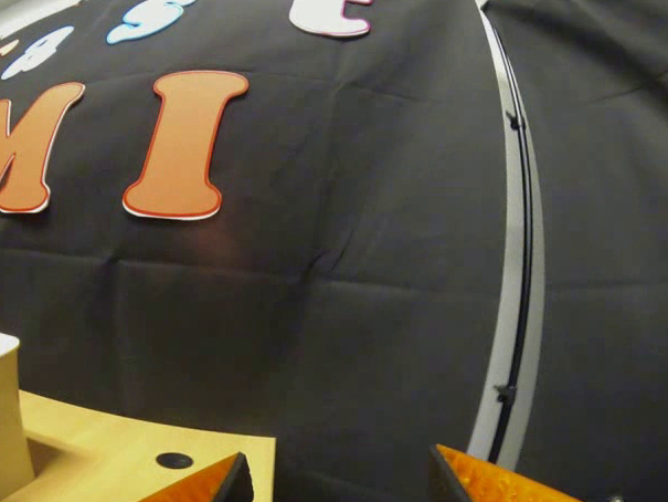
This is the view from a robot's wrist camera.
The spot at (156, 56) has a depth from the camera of fifty-one centimetres.
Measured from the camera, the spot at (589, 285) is thirty-nine centimetres away.
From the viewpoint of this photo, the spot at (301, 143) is fifty-two centimetres away.
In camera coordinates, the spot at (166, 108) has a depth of forty-nine centimetres.
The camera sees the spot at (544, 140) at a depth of forty-eight centimetres.
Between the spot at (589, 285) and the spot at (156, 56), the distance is eighty-two centimetres.
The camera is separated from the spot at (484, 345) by forty-nine centimetres.
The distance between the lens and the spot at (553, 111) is forty-six centimetres.
